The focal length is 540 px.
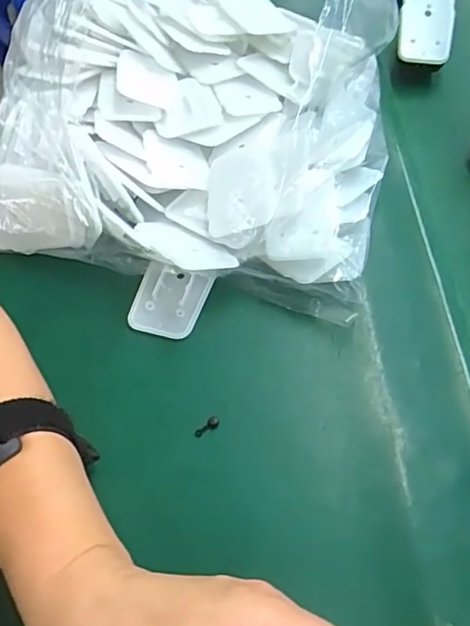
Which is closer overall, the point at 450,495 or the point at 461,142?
the point at 450,495

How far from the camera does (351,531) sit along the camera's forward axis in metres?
0.271

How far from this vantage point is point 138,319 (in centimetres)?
34.4

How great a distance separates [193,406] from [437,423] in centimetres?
13.7

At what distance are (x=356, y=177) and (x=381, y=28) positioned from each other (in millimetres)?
125

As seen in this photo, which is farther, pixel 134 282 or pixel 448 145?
pixel 448 145

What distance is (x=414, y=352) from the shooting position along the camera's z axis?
1.057 ft

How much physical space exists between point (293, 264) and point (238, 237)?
0.038m

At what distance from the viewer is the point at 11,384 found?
0.850 ft

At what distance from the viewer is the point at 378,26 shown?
392 mm

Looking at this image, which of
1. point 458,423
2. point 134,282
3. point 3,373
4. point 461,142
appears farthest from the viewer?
point 461,142

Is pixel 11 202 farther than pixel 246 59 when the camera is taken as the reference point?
No

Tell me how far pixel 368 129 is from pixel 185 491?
256 millimetres

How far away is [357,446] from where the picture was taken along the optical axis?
29.4 cm

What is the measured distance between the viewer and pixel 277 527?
0.279 m

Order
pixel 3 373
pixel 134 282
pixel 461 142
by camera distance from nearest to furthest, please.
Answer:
pixel 3 373, pixel 134 282, pixel 461 142

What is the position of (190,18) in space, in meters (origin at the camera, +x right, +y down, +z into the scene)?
(-0.035, -0.233, 0.441)

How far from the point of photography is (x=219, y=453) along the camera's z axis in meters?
0.301

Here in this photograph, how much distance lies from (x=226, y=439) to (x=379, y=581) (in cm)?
10.5

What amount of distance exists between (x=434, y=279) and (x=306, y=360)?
103 mm

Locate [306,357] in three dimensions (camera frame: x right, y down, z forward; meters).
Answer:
(0.043, 0.027, 0.327)

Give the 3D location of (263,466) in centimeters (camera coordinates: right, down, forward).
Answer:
(1.5, 8.4, 29.5)

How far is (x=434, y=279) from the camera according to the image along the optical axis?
0.350m
